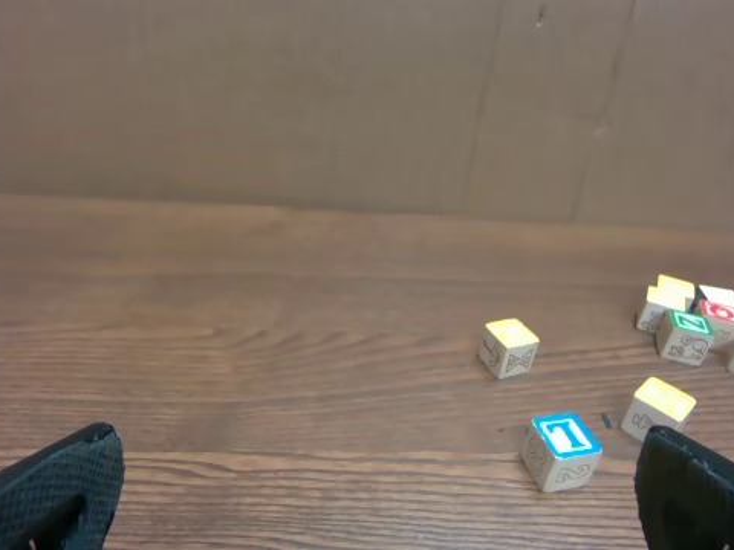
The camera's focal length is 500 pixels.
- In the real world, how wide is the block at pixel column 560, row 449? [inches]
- Around 1.7 in across.
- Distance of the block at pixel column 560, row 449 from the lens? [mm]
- 278 mm from the camera.
